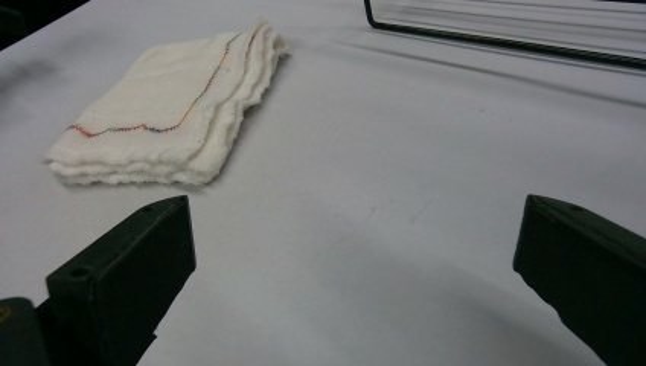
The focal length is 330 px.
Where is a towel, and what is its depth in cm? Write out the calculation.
Location: (153, 133)
Endpoints: (108, 182), (272, 27)
Size in pixels = sqrt((272 - 108)^2 + (182 - 27)^2) = 226 px
Actual size ≈ 16.0 cm
Depth = focal length * actual size / size in pixels = 330 * 16.0 / 226 = 23.4 cm
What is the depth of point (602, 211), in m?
0.13
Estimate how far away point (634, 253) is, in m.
0.06
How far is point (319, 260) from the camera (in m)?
0.15
